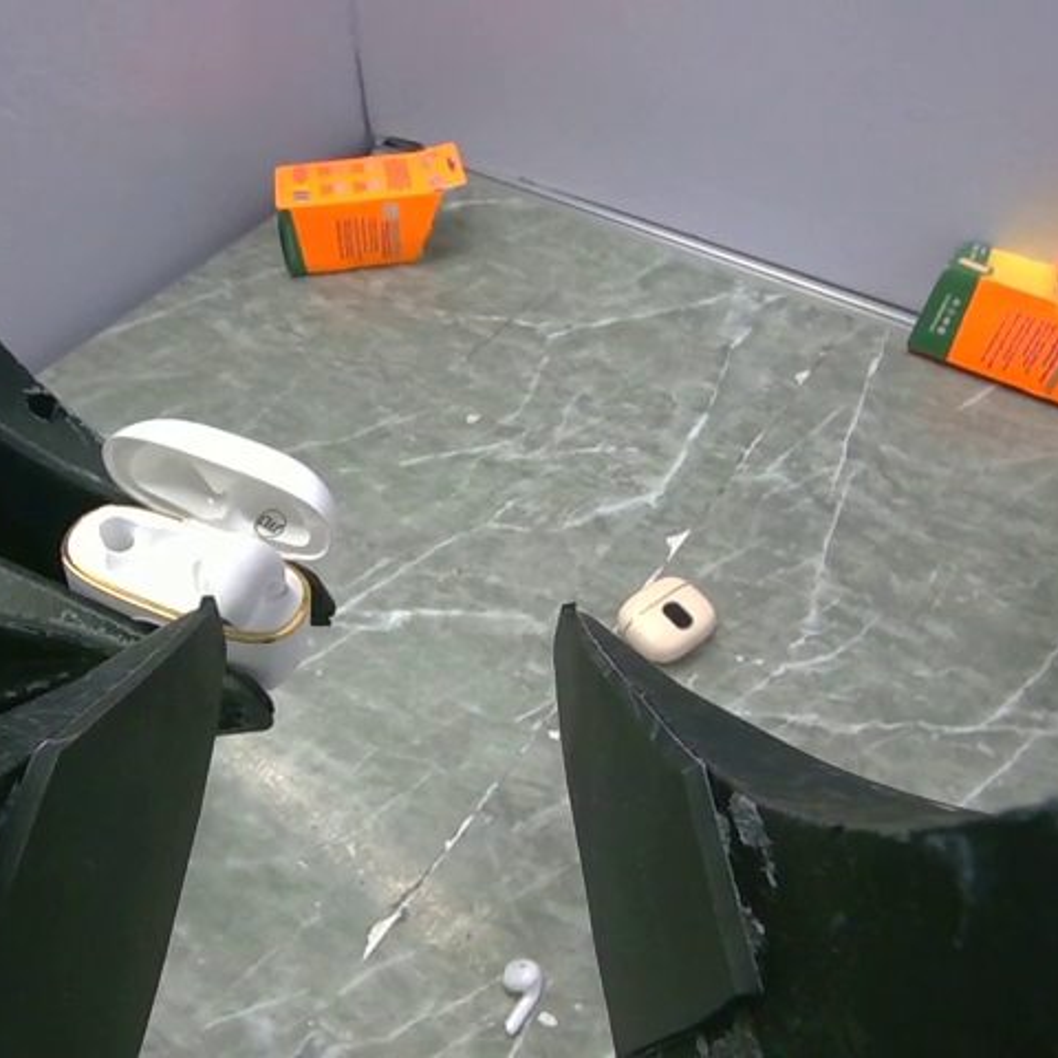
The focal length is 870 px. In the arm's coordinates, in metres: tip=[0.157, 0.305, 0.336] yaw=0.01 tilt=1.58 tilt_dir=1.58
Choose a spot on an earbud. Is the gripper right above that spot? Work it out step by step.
Earbud: pixel (523, 979)
Going straight down, the gripper lands at: (474, 1019)
Error right in the picture ≈ 0.023 m
Error up in the picture ≈ 0.016 m
Picture right, in the arm's axes = (cos(yaw), sin(yaw)) = (cos(0.01), sin(0.01)) = (1.000, 0.010)
Picture up, in the arm's axes = (-sin(yaw), cos(yaw)) = (-0.010, 1.000)
Move = error right × picture right + error up × picture up = 0.023 × (1.000, 0.010) + 0.016 × (-0.010, 1.000) = (0.023, 0.016) m
New position = tip + move = (0.157, 0.305) + (0.023, 0.016) = (0.180, 0.321) m
Length of the move = √(0.023² + 0.016²) = 0.028 m
Lined up (within 0.02 m)? 0.028 ≥ 0.02, so no
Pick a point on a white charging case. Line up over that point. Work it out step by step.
White charging case: pixel (234, 512)
Going straight down, the gripper lands at: (474, 1019)
Error right in the picture ≈ -0.036 m
Error up in the picture ≈ 0.039 m
Picture right, in the arm's axes = (cos(yaw), sin(yaw)) = (cos(0.01), sin(0.01)) = (1.000, 0.010)
Picture up, in the arm's axes = (-sin(yaw), cos(yaw)) = (-0.010, 1.000)
Move = error right × picture right + error up × picture up = -0.036 × (1.000, 0.010) + 0.039 × (-0.010, 1.000) = (-0.036, 0.039) m
New position = tip + move = (0.157, 0.305) + (-0.036, 0.039) = (0.121, 0.344) m
Length of the move = √((-0.036)² + 0.039²) = 0.053 m
Lined up already (within 0.02 m)? 0.053 ≥ 0.02, so no
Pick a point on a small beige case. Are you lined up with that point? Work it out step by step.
Small beige case: pixel (671, 618)
Going straight down, the gripper lands at: (474, 1019)
Error right in the picture ≈ 0.122 m
Error up in the picture ≈ 0.200 m
Picture right, in the arm's axes = (cos(yaw), sin(yaw)) = (cos(0.01), sin(0.01)) = (1.000, 0.010)
Picture up, in the arm's axes = (-sin(yaw), cos(yaw)) = (-0.010, 1.000)
Move = error right × picture right + error up × picture up = 0.122 × (1.000, 0.010) + 0.200 × (-0.010, 1.000) = (0.120, 0.201) m
New position = tip + move = (0.157, 0.305) + (0.120, 0.201) = (0.277, 0.506) m
Length of the move = √(0.120² + 0.201²) = 0.234 m
Lined up (within 0.02 m)? 0.234 ≥ 0.02, so no
